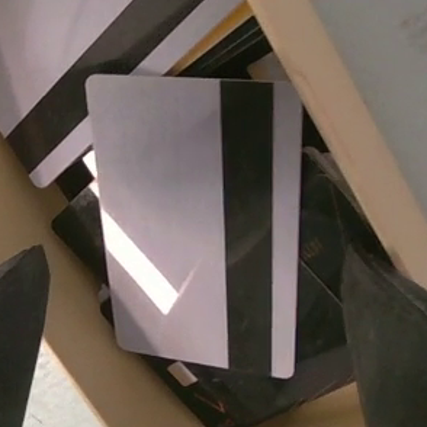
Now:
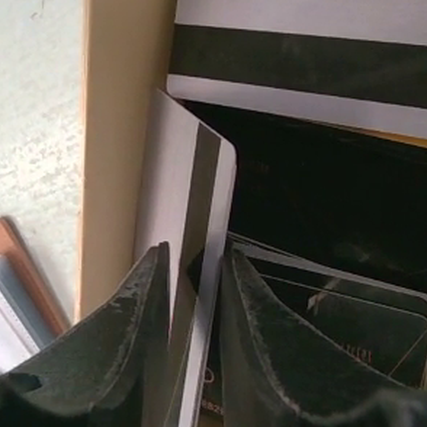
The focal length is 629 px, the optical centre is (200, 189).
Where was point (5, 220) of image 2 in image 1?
out of view
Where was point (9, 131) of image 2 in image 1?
out of view
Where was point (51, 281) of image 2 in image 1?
out of view
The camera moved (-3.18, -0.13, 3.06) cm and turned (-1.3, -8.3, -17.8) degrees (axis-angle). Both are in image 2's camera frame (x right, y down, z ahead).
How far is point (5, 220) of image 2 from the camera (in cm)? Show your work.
Same point in image 1: out of view, so can't triangulate
Depth by eye ≈ 25.8 cm
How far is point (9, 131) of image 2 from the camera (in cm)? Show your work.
Same point in image 1: out of view, so can't triangulate
Depth by eye ≈ 24.1 cm
